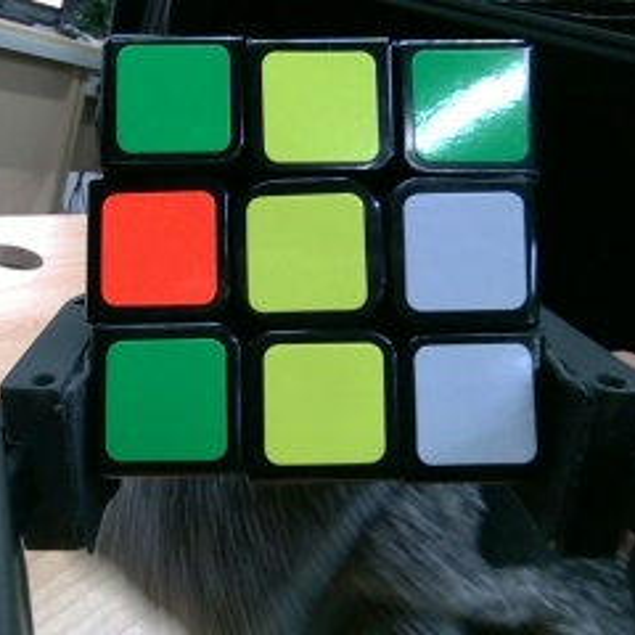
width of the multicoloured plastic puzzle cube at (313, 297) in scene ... 6 cm
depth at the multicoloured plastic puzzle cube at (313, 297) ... 8 cm
